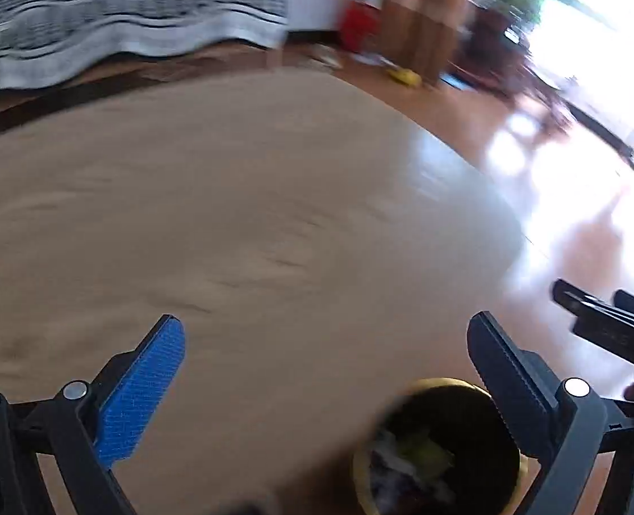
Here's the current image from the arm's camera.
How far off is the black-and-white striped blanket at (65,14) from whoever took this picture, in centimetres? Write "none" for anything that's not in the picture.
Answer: 66.3
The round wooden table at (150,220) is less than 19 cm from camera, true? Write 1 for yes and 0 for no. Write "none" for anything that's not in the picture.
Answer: 0
